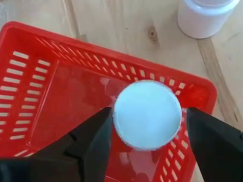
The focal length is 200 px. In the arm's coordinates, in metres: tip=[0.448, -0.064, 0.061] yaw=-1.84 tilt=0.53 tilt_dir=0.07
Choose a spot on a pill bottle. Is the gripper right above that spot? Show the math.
Pill bottle: pixel (147, 115)
Going straight down, the gripper lands at: (154, 117)
Gap right in the picture ≈ -0.003 m
Gap up in the picture ≈ 0.001 m
Picture right, in the arm's axes = (cos(yaw), sin(yaw)) = (cos(-1.84), sin(-1.84)) = (-0.266, -0.964)
Picture up, in the arm's axes = (-sin(yaw), cos(yaw)) = (0.964, -0.266)
Move = gap right × picture right + gap up × picture up = -0.003 × (-0.266, -0.964) + 0.001 × (0.964, -0.266) = (0.002, 0.003) m
New position = tip + move = (0.448, -0.064) + (0.002, 0.003) = (0.450, -0.061) m
Length of the move = √(0.002² + 0.003²) = 0.004 m
Lined up (within 0.02 m)? 0.004 < 0.02, so yes
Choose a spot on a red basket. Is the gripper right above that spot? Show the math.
Red basket: pixel (19, 79)
Going straight down, the gripper lands at: (154, 117)
Gap right in the picture ≈ -0.113 m
Gap up in the picture ≈ 0.028 m
Picture right, in the arm's axes = (cos(yaw), sin(yaw)) = (cos(-1.84), sin(-1.84)) = (-0.266, -0.964)
Picture up, in the arm's axes = (-sin(yaw), cos(yaw)) = (0.964, -0.266)
Move = gap right × picture right + gap up × picture up = -0.113 × (-0.266, -0.964) + 0.028 × (0.964, -0.266) = (0.057, 0.101) m
New position = tip + move = (0.448, -0.064) + (0.057, 0.101) = (0.505, 0.037) m
Length of the move = √(0.057² + 0.101²) = 0.116 m
Lined up (within 0.02 m)? 0.116 ≥ 0.02, so no
